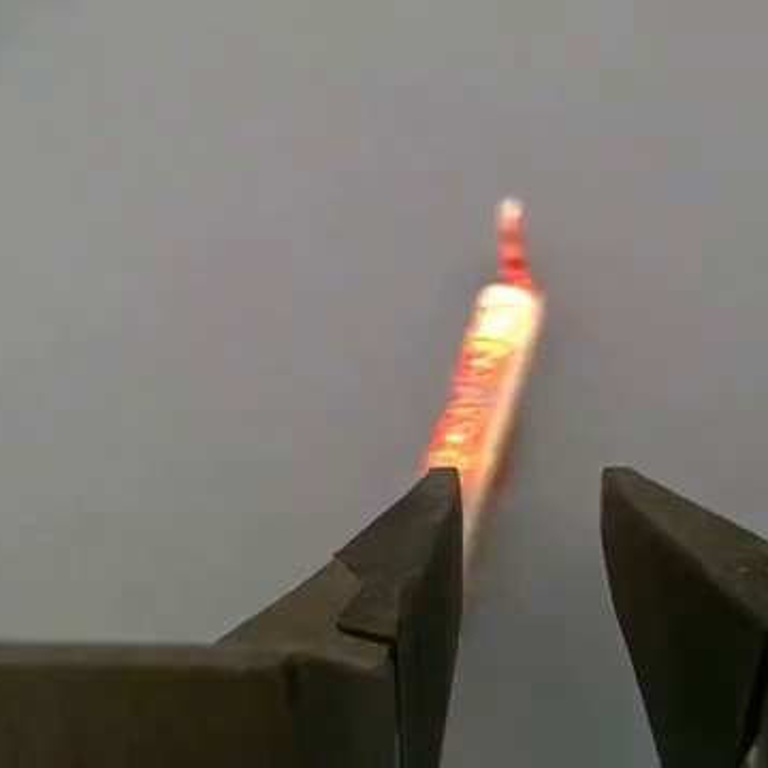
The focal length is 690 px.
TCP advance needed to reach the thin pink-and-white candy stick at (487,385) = 0.027 m.
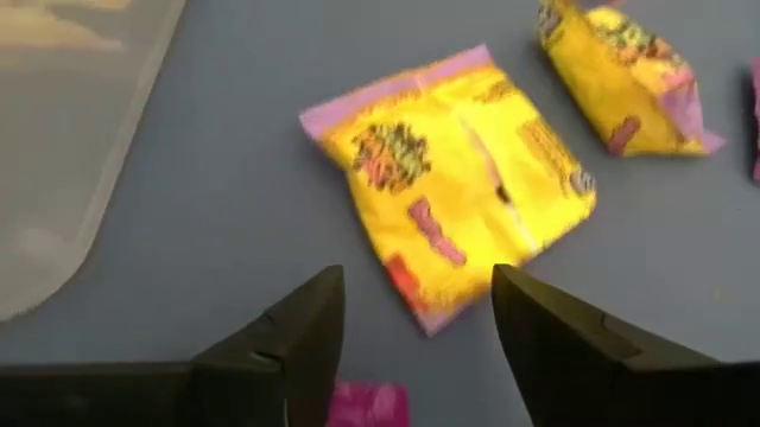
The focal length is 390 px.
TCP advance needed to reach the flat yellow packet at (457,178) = 0.020 m.
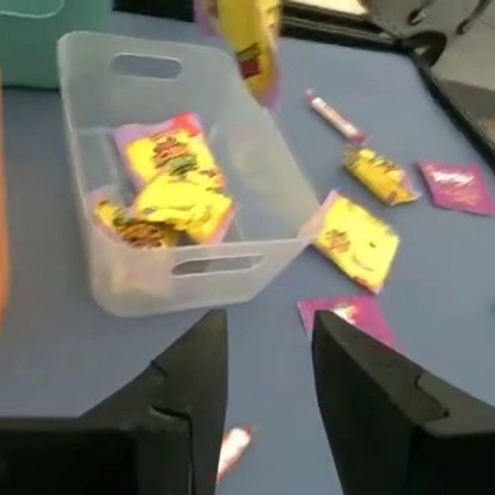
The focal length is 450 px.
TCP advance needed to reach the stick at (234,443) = 0.097 m.
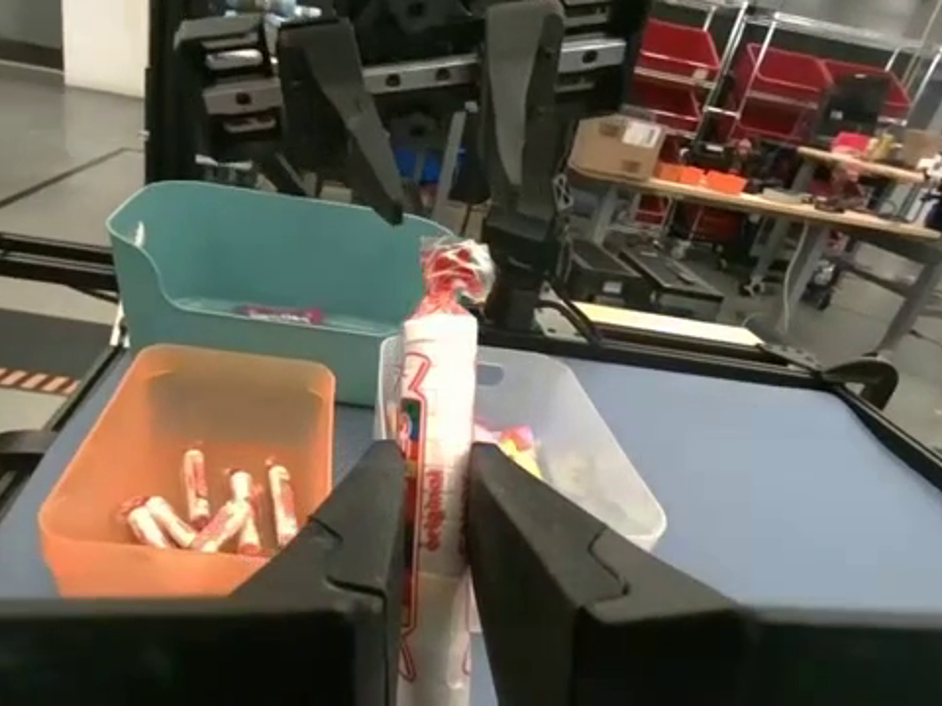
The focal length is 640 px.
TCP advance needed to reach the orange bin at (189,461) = 0.259 m.
